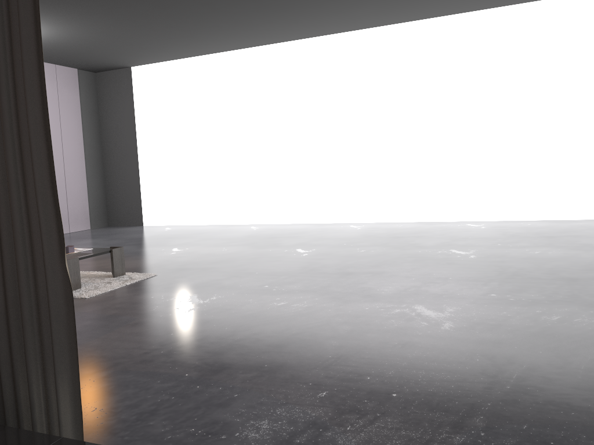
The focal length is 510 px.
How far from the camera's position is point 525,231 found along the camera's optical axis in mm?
6214

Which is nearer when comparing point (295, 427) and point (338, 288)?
point (295, 427)

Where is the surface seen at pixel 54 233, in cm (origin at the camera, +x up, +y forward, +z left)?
(-10, 144, 68)

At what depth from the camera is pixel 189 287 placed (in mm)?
4244

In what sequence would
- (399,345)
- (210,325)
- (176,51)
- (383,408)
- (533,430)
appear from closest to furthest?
(533,430), (383,408), (399,345), (210,325), (176,51)

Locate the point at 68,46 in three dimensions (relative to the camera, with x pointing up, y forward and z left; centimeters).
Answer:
(232, 788, 351)

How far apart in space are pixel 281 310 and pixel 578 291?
198 centimetres

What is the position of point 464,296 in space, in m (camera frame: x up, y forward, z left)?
(-0.67, 3.45, -1.12)

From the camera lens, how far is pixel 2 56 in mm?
1445

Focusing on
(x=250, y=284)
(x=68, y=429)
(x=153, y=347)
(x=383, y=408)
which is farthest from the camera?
(x=250, y=284)

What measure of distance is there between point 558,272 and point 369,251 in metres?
1.94

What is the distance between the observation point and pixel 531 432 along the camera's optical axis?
1.72 m

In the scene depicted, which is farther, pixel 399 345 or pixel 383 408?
pixel 399 345

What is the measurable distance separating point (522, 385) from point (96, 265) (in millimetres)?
4703

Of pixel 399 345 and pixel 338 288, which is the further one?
pixel 338 288

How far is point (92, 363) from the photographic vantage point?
262 cm

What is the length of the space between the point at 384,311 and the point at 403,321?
241 mm

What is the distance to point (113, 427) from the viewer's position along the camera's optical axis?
6.31 feet

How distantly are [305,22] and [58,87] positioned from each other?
15.5ft

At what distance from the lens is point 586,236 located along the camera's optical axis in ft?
18.4

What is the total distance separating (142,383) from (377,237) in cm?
445

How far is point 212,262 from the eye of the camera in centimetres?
536

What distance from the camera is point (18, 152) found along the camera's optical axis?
1.47m
